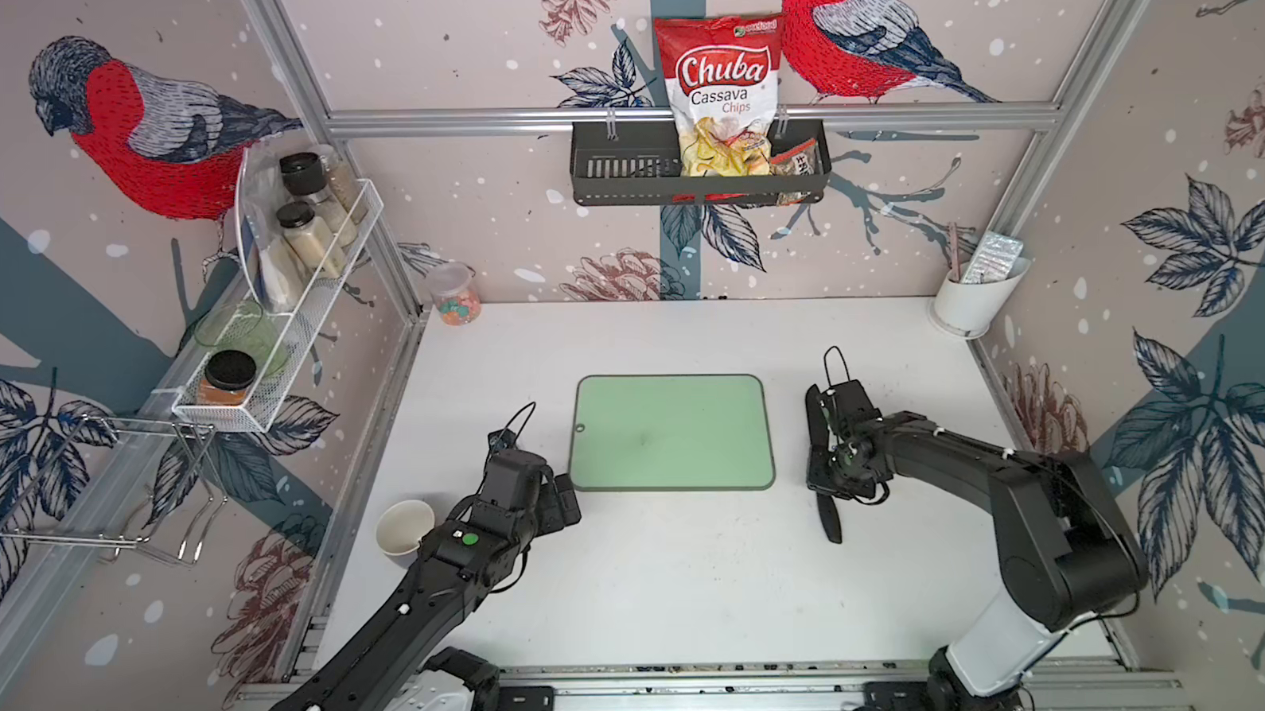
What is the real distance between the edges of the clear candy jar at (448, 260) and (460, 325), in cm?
13.5
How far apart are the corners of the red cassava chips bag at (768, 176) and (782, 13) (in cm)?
21.5
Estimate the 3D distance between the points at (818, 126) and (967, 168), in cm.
34.8
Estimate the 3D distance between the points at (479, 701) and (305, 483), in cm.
48.3
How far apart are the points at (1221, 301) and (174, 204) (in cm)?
126.3
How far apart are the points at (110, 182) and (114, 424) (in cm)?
25.8
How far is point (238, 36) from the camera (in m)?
0.792
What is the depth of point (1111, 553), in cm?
47.7
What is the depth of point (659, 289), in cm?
125.7
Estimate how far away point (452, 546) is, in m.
0.585
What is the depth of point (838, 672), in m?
0.802
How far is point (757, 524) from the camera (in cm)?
92.0
